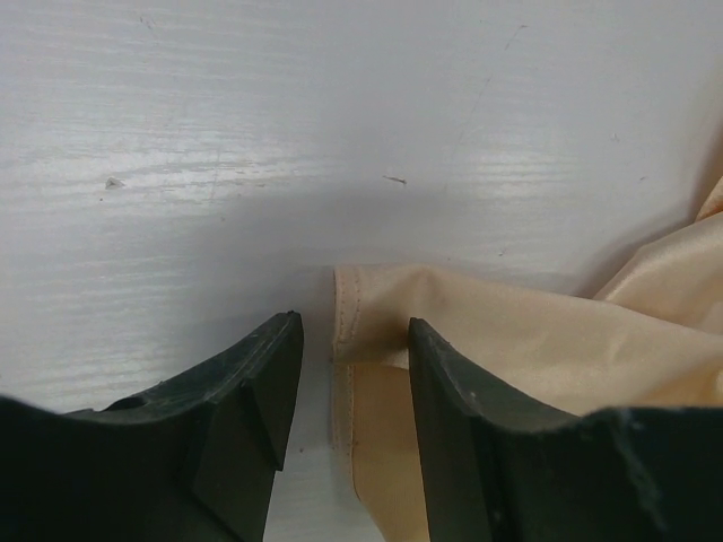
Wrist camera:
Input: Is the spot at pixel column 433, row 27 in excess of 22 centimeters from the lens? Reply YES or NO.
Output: NO
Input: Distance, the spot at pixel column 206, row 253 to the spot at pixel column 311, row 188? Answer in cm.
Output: 4.0 centimeters
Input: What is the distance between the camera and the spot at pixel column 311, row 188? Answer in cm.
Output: 14.8 centimeters
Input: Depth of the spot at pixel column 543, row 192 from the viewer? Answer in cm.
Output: 17.1 centimeters
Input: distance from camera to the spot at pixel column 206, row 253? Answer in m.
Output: 0.141 meters
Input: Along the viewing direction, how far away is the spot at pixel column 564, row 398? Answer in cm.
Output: 17.1 centimeters
